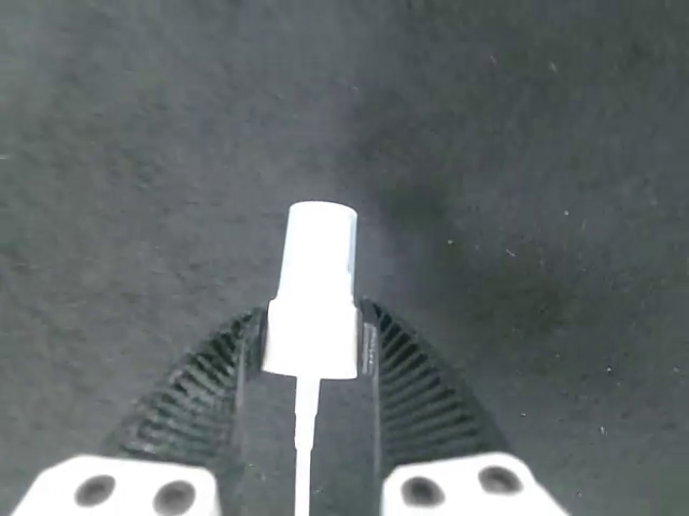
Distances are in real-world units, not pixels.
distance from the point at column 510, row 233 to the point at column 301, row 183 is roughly 71 mm
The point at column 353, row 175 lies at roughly 156 mm from the camera.
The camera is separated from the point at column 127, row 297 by 173 mm.
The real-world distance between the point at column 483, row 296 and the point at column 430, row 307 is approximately 19 mm.
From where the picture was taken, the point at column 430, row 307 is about 175 mm away.
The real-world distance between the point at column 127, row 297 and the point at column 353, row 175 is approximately 91 mm.
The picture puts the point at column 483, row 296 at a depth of 173 mm.
